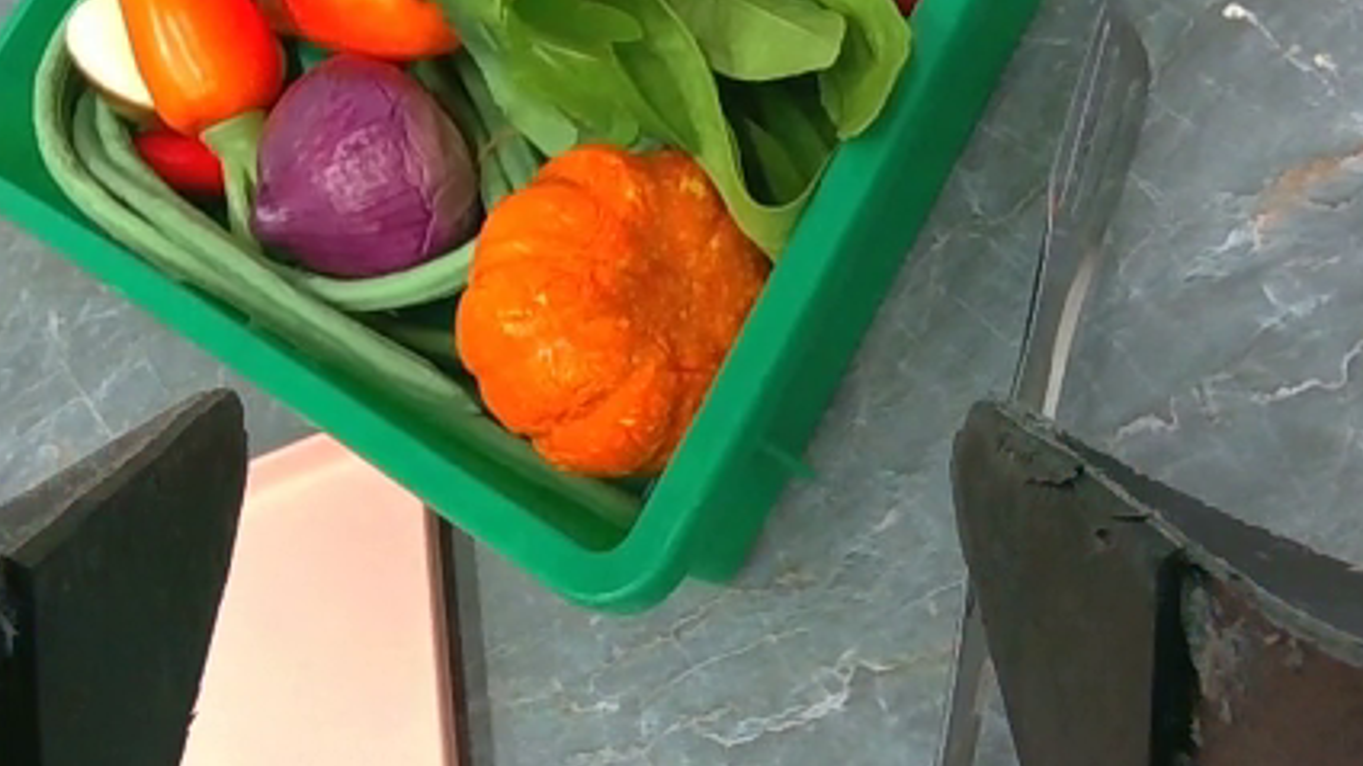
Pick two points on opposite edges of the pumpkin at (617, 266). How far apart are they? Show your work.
Physical size ≈ 7.4 cm
Opposite edges: (528, 437), (675, 156)
Size in pixels = sqrt((675 - 528)^2 + (437 - 156)^2) = 317 px
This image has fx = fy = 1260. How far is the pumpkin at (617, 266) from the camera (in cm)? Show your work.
Distance = focal length * physical size / size in pixels = 1260 * 7.4 / 317 = 29.4 cm
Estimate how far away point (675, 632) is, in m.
0.317
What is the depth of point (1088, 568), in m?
0.109
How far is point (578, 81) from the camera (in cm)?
32.2
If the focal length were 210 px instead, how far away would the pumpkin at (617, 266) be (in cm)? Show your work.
Distance = focal length * physical size / size in pixels = 210 * 7.4 / 317 = 4.9 cm
